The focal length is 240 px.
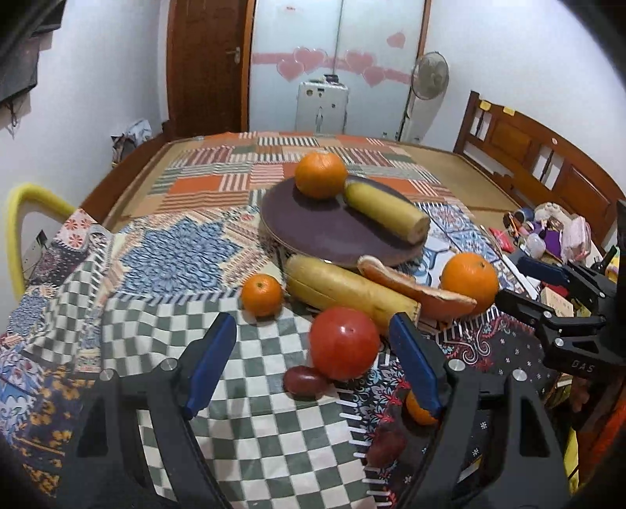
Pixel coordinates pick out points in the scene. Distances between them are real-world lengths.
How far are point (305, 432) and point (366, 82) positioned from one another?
229.8 cm

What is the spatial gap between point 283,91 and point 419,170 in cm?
140.3

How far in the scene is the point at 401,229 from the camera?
9.15 inches

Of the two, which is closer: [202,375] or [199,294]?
[202,375]

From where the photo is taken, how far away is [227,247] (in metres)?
0.244

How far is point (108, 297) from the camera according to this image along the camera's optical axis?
162mm

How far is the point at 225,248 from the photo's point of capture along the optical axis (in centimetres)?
24.3

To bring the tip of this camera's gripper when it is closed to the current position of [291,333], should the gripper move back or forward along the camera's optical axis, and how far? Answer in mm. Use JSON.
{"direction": "forward", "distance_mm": 47}

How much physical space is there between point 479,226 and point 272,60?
6.202 ft

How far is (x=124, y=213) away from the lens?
56.9cm

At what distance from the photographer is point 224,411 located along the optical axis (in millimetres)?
125

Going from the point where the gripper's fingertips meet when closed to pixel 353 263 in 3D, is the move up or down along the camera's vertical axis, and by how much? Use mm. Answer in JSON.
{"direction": "up", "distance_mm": 25}

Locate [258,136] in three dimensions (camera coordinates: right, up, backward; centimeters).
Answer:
(-27.9, 58.5, -109.8)

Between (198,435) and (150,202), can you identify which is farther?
(150,202)

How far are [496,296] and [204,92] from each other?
281.4 cm

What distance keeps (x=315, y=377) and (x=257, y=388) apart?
4.1 centimetres

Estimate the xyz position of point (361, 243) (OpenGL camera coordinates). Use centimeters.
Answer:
(5.0, 0.9, -25.1)

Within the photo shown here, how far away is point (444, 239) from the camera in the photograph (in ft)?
0.951

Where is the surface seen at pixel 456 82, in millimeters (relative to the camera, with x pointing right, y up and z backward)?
(1098, 1311, -1258)

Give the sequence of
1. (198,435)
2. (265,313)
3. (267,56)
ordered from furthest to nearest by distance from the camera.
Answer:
(267,56)
(265,313)
(198,435)

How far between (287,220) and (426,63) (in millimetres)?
1807

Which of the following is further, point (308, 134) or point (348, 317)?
point (308, 134)

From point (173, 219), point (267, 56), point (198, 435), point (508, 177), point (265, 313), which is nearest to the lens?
point (198, 435)

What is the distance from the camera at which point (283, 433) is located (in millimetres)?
119

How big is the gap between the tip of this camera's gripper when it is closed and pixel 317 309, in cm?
6.7

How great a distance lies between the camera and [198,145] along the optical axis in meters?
0.986

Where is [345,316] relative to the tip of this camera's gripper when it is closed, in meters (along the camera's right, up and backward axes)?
(0.019, -0.004, -0.011)
